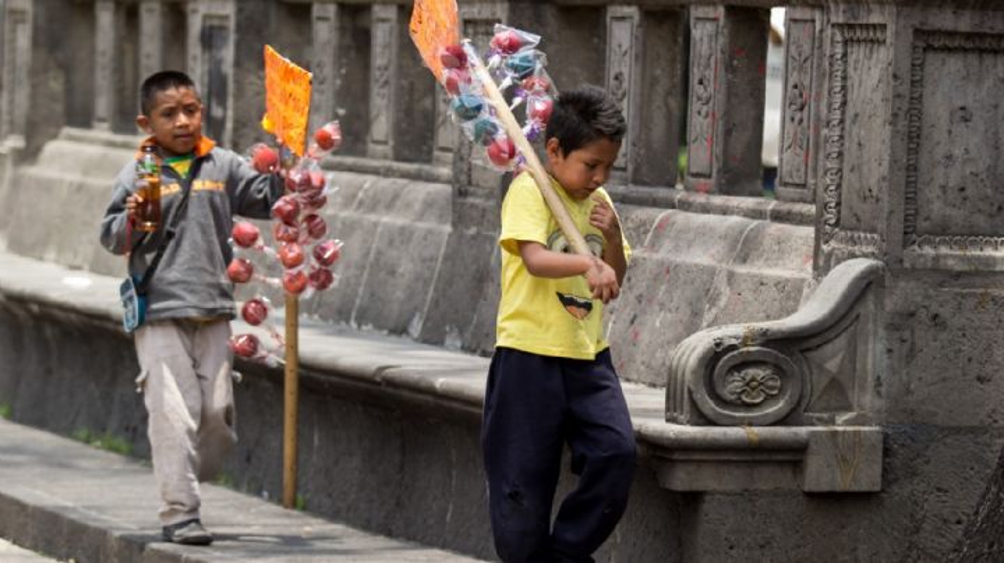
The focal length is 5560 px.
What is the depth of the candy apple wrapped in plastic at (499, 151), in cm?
1492.5
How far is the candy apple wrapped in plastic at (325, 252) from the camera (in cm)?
1886.7
